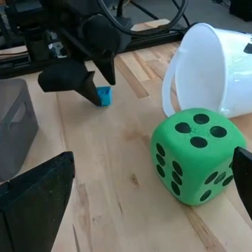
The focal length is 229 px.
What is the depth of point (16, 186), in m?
0.070
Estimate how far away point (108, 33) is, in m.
0.311
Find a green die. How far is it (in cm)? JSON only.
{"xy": [197, 154], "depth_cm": 21.5}
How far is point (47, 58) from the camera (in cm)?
51.9
